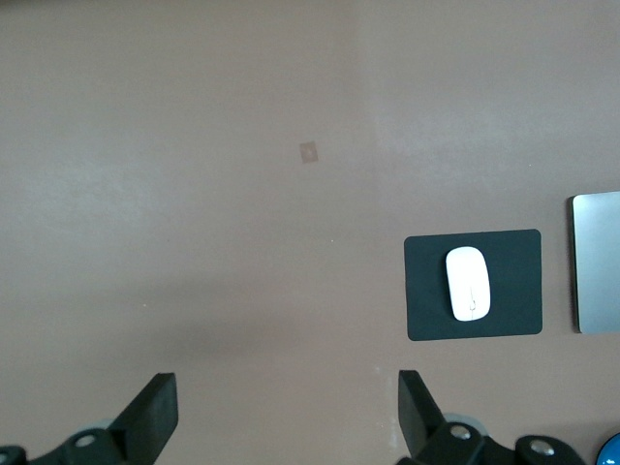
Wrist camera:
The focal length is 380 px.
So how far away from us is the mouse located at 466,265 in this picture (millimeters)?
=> 555 mm
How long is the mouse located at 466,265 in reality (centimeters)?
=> 11.1 cm
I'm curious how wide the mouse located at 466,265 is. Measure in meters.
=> 0.060 m
